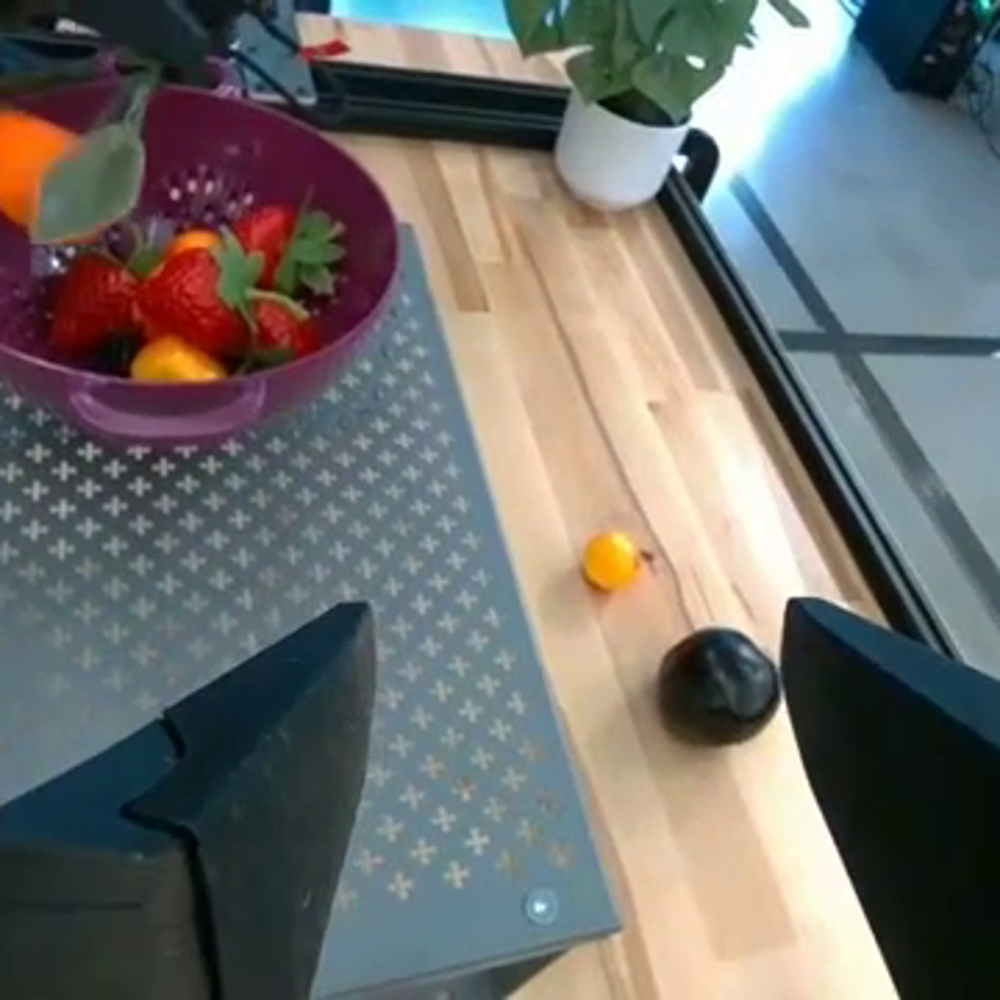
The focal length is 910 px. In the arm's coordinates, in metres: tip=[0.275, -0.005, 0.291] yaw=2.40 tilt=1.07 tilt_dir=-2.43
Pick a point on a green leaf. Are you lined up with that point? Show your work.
Green leaf: at (93, 184)
Spot straight below the gripper: (423, 976)
Error right in the picture ≈ -0.129 m
Error up in the picture ≈ 0.203 m
Picture right, in the arm's axes = (cos(yaw), sin(yaw)) = (cos(2.40), sin(2.40)) = (-0.737, 0.675)
Picture up, in the arm's axes = (-sin(yaw), cos(yaw)) = (-0.675, -0.737)
Move = error right · picture right + error up · picture up = -0.129 · (-0.737, 0.675) + 0.203 · (-0.675, -0.737) = (-0.042, -0.237) m
New position = tip + move = (0.275, -0.005) + (-0.042, -0.237) = (0.233, -0.242) m
Distance to move = √((-0.042)² + (-0.237)²) = 0.241 m
Lined up (within 0.02 m)? 0.241 ≥ 0.02, so no
